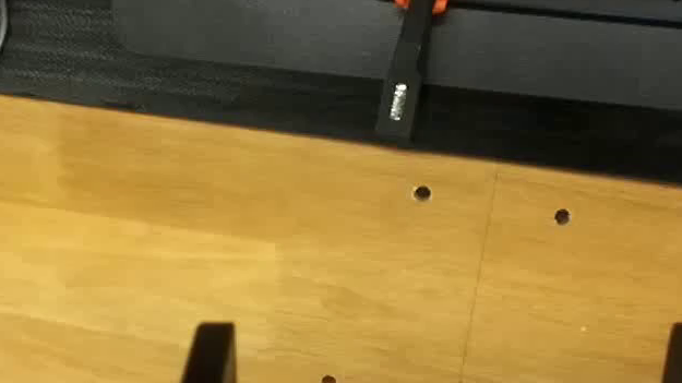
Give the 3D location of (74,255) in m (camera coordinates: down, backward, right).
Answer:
(0.042, -0.518, -0.175)

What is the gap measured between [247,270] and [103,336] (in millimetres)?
112

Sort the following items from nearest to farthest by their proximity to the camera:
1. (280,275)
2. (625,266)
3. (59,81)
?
(625,266)
(280,275)
(59,81)

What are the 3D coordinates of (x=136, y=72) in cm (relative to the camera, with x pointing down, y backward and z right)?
(-19.6, -134.1, -33.9)

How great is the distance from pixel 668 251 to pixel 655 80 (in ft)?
0.327

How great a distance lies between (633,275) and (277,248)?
209mm

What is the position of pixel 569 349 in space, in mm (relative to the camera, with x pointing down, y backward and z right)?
(94, -470, 134)

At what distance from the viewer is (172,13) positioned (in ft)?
1.715

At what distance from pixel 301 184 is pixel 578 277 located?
172mm

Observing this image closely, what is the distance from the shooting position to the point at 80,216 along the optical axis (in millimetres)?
515

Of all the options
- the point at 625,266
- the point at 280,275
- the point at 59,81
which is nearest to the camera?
the point at 625,266

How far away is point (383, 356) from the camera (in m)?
0.490

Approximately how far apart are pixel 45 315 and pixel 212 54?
207mm

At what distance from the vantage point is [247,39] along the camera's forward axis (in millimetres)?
517

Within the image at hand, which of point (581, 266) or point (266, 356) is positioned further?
point (266, 356)

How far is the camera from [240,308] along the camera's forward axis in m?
0.503

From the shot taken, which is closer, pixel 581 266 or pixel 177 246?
pixel 581 266

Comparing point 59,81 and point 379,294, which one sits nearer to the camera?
point 379,294

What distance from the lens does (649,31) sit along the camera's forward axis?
47.1cm

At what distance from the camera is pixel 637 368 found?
465mm

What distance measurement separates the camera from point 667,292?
45.8 centimetres

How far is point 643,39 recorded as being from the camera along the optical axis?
1.555 feet

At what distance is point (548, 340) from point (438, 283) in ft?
0.239
